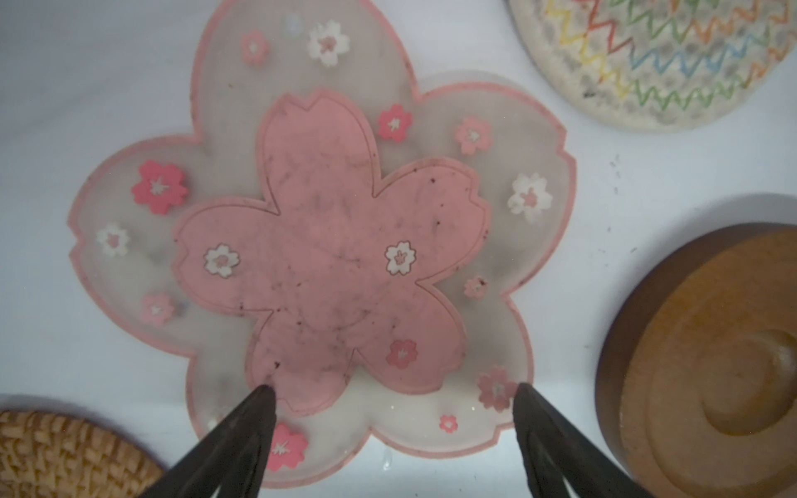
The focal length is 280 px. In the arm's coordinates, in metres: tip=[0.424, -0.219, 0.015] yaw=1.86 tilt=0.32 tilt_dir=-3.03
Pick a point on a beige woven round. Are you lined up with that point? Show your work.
Beige woven round: pixel (647, 64)
Spot straight below the gripper: (390, 381)
Error right in the picture ≈ 0.082 m
Error up in the picture ≈ 0.103 m
Picture right, in the arm's axes = (cos(yaw), sin(yaw)) = (cos(1.86), sin(1.86)) = (-0.285, 0.958)
Picture up, in the arm's axes = (-sin(yaw), cos(yaw)) = (-0.958, -0.285)
Move = error right * picture right + error up * picture up = 0.082 * (-0.285, 0.958) + 0.103 * (-0.958, -0.285) = (-0.122, 0.049) m
Target = tip + move = (0.424, -0.219) + (-0.122, 0.049) = (0.302, -0.170) m
Length of the move = sqrt((-0.122)^2 + 0.049^2) = 0.131 m
Lined up (within 0.02 m)? 0.131 >= 0.02, so no
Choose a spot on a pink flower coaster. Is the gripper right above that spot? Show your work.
Pink flower coaster: pixel (328, 242)
Spot straight below the gripper: (390, 381)
Error right in the picture ≈ -0.021 m
Error up in the picture ≈ 0.050 m
Picture right, in the arm's axes = (cos(yaw), sin(yaw)) = (cos(1.86), sin(1.86)) = (-0.285, 0.958)
Picture up, in the arm's axes = (-sin(yaw), cos(yaw)) = (-0.958, -0.285)
Move = error right * picture right + error up * picture up = -0.021 * (-0.285, 0.958) + 0.050 * (-0.958, -0.285) = (-0.042, -0.034) m
Target = tip + move = (0.424, -0.219) + (-0.042, -0.034) = (0.382, -0.253) m
Length of the move = sqrt((-0.042)^2 + (-0.034)^2) = 0.054 m
Lined up (within 0.02 m)? 0.054 >= 0.02, so no
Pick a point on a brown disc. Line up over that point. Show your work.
Brown disc: pixel (712, 366)
Spot straight below the gripper: (390, 381)
Error right in the picture ≈ 0.120 m
Error up in the picture ≈ 0.006 m
Picture right, in the arm's axes = (cos(yaw), sin(yaw)) = (cos(1.86), sin(1.86)) = (-0.285, 0.958)
Picture up, in the arm's axes = (-sin(yaw), cos(yaw)) = (-0.958, -0.285)
Move = error right * picture right + error up * picture up = 0.120 * (-0.285, 0.958) + 0.006 * (-0.958, -0.285) = (-0.040, 0.113) m
Target = tip + move = (0.424, -0.219) + (-0.040, 0.113) = (0.384, -0.106) m
Length of the move = sqrt((-0.040)^2 + 0.113^2) = 0.120 m
Lined up already (within 0.02 m)? 0.120 >= 0.02, so no
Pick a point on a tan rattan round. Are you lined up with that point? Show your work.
Tan rattan round: pixel (65, 452)
Spot straight below the gripper: (390, 381)
Error right in the picture ≈ -0.112 m
Error up in the picture ≈ -0.017 m
Picture right, in the arm's axes = (cos(yaw), sin(yaw)) = (cos(1.86), sin(1.86)) = (-0.285, 0.958)
Picture up, in the arm's axes = (-sin(yaw), cos(yaw)) = (-0.958, -0.285)
Move = error right * picture right + error up * picture up = -0.112 * (-0.285, 0.958) + (-0.017) * (-0.958, -0.285) = (0.048, -0.102) m
Target = tip + move = (0.424, -0.219) + (0.048, -0.102) = (0.472, -0.321) m
Length of the move = sqrt(0.048^2 + (-0.102)^2) = 0.113 m
Lined up (within 0.02 m)? 0.113 >= 0.02, so no
